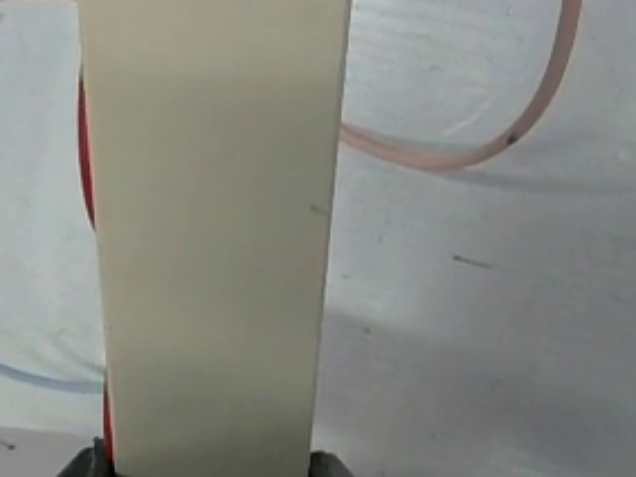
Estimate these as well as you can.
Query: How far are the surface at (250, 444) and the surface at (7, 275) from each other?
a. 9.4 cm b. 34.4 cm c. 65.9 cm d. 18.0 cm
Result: d. 18.0 cm
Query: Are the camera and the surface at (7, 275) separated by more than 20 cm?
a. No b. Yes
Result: b. Yes
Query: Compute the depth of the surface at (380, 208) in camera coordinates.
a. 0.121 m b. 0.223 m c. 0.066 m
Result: b. 0.223 m
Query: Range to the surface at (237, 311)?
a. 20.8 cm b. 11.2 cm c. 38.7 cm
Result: b. 11.2 cm
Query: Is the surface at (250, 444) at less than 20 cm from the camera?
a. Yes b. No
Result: a. Yes
